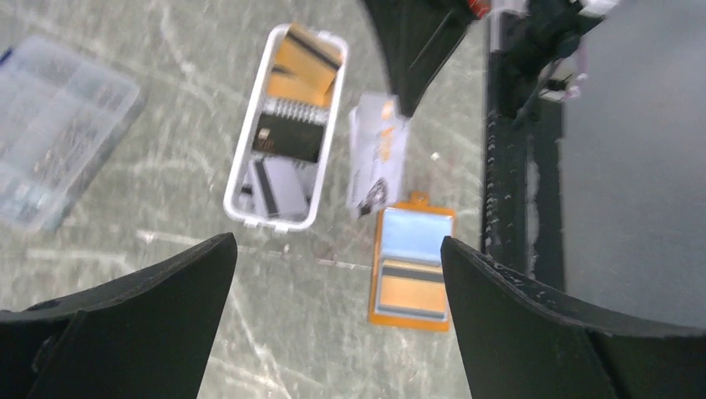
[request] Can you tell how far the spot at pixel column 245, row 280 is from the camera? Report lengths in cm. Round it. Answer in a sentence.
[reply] Seen from the camera, the spot at pixel column 245, row 280 lies at a depth of 43 cm.
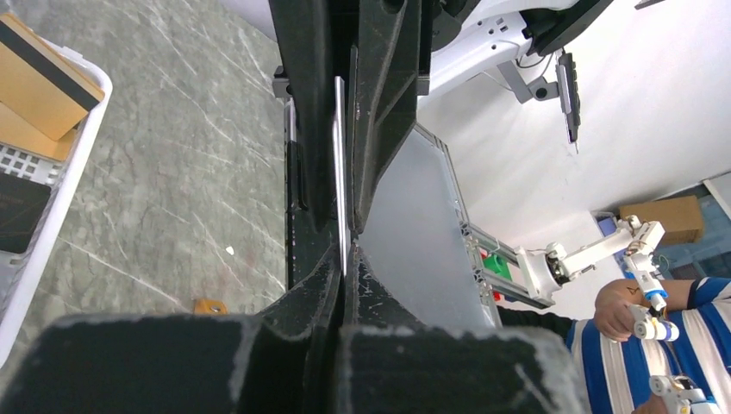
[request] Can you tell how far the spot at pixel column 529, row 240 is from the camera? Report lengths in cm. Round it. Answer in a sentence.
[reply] Seen from the camera, the spot at pixel column 529, row 240 lies at a depth of 236 cm.
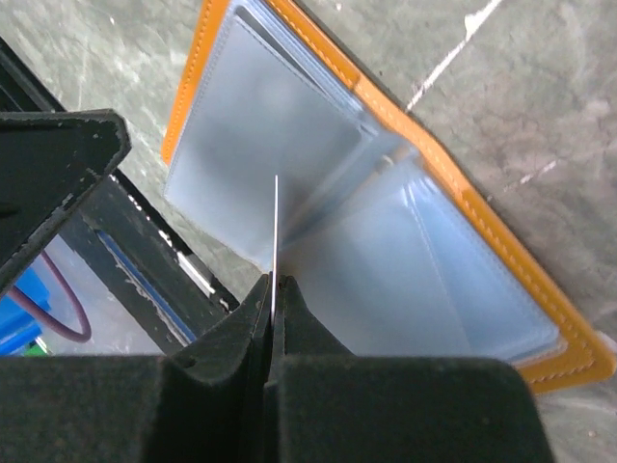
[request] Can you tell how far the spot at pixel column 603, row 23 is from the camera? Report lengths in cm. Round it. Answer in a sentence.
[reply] Seen from the camera, the spot at pixel column 603, row 23 lies at a depth of 9 cm.
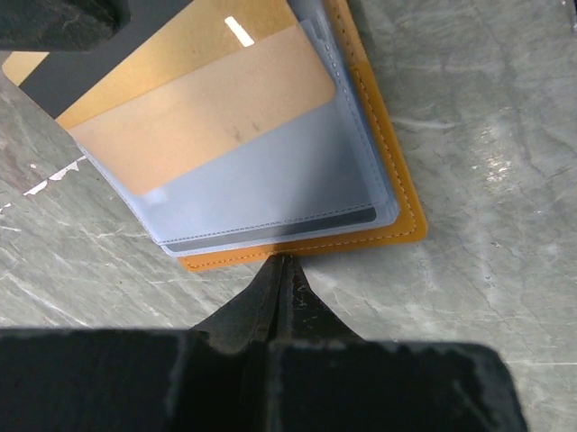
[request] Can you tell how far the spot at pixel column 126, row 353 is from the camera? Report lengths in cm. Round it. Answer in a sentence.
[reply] Seen from the camera, the spot at pixel column 126, row 353 lies at a depth of 3 cm.
